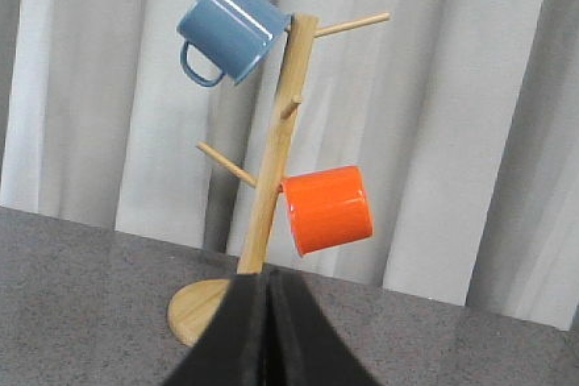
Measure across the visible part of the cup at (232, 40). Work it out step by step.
True size ≈ 6.7 cm
Opposite edges: (190, 7), (258, 61)
Size in the image = √((258 - 190)² + (61 - 7)²) = 87 px
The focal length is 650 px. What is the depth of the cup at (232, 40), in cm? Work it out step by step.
Distance from the camera = focal length × true size / size in the image = 650 × 6.7 / 87 = 50.1 cm
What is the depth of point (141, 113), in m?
0.711
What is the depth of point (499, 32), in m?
0.642
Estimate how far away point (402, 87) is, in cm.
70.3
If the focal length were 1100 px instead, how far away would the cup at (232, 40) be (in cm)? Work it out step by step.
Distance from the camera = focal length × true size / size in the image = 1100 × 6.7 / 87 = 84.7 cm
